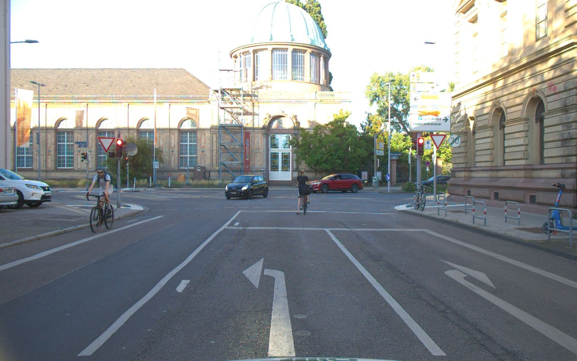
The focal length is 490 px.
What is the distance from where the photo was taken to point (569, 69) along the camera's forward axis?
16.5 meters

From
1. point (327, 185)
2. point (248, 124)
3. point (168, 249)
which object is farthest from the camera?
point (248, 124)

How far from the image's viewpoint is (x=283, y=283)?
6.92 m

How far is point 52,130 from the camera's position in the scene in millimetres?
57965

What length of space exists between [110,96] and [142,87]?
411cm

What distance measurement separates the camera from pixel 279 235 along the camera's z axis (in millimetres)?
12548

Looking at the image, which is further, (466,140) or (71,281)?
(466,140)

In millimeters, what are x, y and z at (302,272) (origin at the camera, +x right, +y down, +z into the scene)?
(141, 1434, 7676)

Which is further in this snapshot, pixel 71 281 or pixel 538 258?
pixel 538 258

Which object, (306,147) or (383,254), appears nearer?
(383,254)

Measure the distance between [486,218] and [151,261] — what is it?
39.2ft

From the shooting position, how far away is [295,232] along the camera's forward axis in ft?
43.3

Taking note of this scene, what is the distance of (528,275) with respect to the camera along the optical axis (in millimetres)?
7617

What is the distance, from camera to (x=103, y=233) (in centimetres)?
1330

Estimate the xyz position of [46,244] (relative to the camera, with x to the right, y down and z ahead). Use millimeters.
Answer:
(-5816, 1495, 11417)

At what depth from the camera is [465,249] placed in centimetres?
1048

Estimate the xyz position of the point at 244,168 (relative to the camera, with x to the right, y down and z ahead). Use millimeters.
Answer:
(-5717, -1072, 56904)

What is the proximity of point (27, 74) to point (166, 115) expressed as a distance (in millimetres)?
22463

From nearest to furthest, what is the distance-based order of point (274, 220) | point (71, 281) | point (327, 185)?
point (71, 281) < point (274, 220) < point (327, 185)

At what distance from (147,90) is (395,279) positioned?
57220 mm

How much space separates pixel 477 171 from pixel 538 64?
680 cm

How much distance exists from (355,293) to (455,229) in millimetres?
9097

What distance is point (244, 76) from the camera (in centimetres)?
6148
